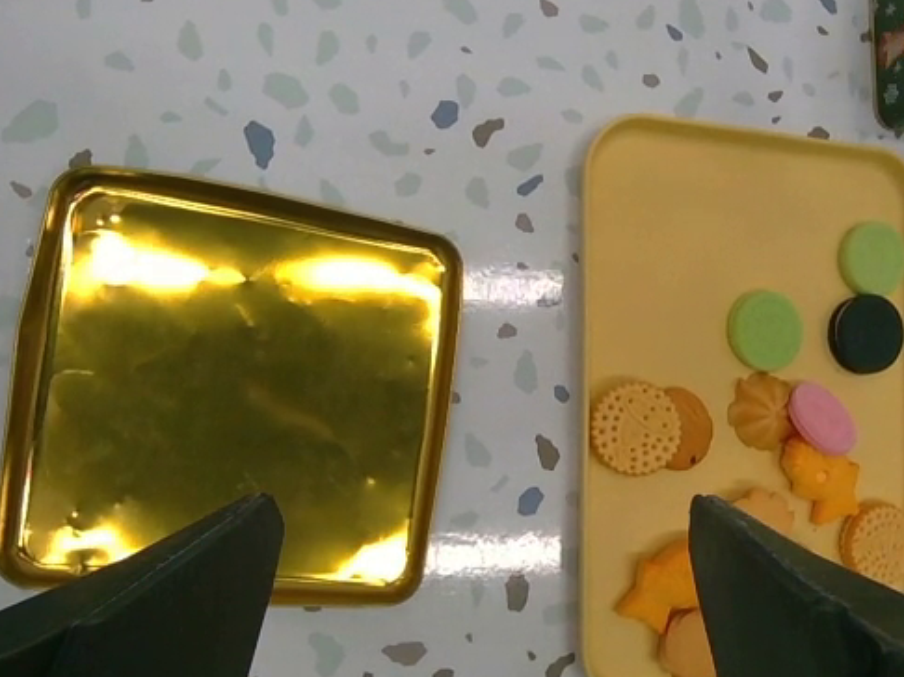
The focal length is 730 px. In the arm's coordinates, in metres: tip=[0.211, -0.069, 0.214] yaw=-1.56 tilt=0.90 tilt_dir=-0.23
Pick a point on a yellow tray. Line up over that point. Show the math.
Yellow tray: pixel (702, 212)
Where the gripper would land: (374, 450)
Gap right in the picture ≈ 0.175 m
Gap up in the picture ≈ 0.126 m
Picture right, in the arm's axes = (cos(yaw), sin(yaw)) = (cos(-1.56), sin(-1.56)) = (0.011, -1.000)
Picture up, in the arm's axes = (-sin(yaw), cos(yaw)) = (1.000, 0.011)
Move = gap right × picture right + gap up × picture up = 0.175 × (0.011, -1.000) + 0.126 × (1.000, 0.011) = (0.128, -0.174) m
Goal = tip + move = (0.211, -0.069) + (0.128, -0.174) = (0.339, -0.243) m
Distance to move = √(0.128² + (-0.174)²) = 0.216 m
Lined up before moving (within 0.02 m)? 0.216 ≥ 0.02, so no
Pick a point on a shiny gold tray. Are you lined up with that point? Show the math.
Shiny gold tray: pixel (226, 343)
Where the gripper would land: (374, 450)
Gap right in the picture ≈ -0.065 m
Gap up in the picture ≈ 0.049 m
Picture right, in the arm's axes = (cos(yaw), sin(yaw)) = (cos(-1.56), sin(-1.56)) = (0.011, -1.000)
Picture up, in the arm's axes = (-sin(yaw), cos(yaw)) = (1.000, 0.011)
Move = gap right × picture right + gap up × picture up = -0.065 × (0.011, -1.000) + 0.049 × (1.000, 0.011) = (0.048, 0.066) m
Goal = tip + move = (0.211, -0.069) + (0.048, 0.066) = (0.259, -0.003) m
Distance to move = √(0.048² + 0.066²) = 0.082 m
Lined up (within 0.02 m)? 0.082 ≥ 0.02, so no
